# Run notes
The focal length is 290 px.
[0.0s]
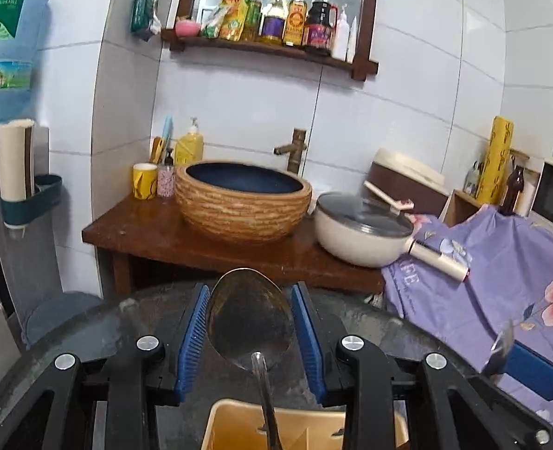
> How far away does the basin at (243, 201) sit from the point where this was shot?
62.8 cm
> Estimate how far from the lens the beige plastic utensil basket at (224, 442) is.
17.0 cm
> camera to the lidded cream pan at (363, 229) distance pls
65.3 cm
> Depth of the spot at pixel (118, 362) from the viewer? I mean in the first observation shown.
6.4 cm
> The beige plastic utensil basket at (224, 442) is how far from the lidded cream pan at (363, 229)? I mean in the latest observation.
56.3 cm
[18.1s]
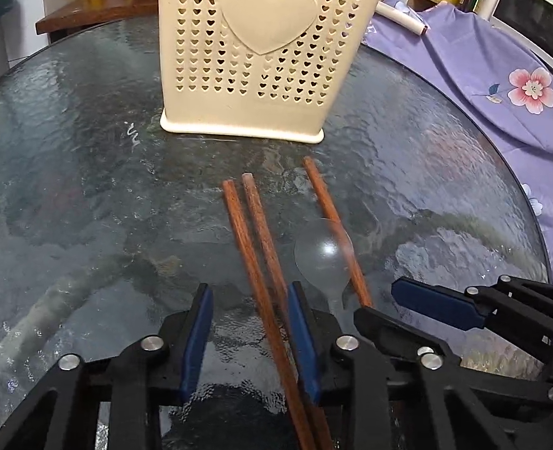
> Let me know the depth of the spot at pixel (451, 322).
12.4 cm
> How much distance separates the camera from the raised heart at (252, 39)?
14.7 cm
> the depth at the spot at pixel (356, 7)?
13.3 cm
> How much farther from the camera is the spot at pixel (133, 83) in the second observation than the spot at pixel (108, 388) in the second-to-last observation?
17.7 cm
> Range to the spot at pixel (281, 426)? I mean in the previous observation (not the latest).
17.4 cm
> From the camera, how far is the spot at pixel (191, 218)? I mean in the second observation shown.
16.2 cm
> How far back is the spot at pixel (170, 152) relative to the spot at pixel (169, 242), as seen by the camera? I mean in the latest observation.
4.0 cm
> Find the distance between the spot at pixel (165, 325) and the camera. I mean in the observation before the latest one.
8.6 cm
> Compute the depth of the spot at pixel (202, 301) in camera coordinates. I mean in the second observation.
10.5 cm
